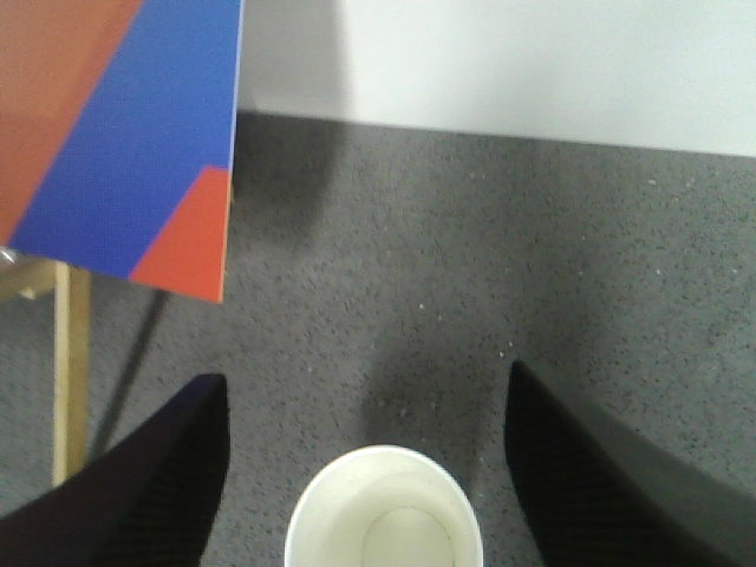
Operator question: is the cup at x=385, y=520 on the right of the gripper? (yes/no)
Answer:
yes
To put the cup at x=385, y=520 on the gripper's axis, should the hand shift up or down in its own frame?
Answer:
down
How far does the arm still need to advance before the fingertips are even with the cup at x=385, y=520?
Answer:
about 18.8 centimetres
